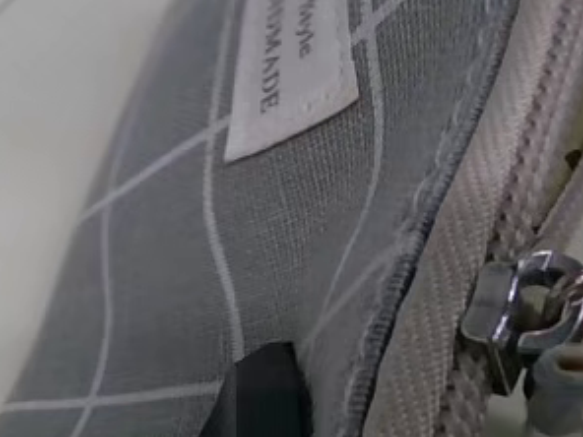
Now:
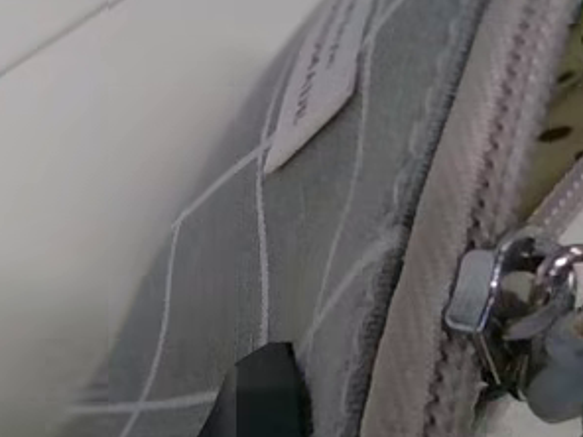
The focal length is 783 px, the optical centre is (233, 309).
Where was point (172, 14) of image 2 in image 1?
out of view
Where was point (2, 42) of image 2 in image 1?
out of view
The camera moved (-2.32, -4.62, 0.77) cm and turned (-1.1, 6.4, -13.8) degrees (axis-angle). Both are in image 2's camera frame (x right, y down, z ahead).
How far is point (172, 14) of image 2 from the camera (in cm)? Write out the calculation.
Match in image 1: out of view, so can't triangulate
Depth ≈ 28.5 cm
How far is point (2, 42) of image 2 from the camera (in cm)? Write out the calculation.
Match in image 1: out of view, so can't triangulate
Depth ≈ 27.9 cm
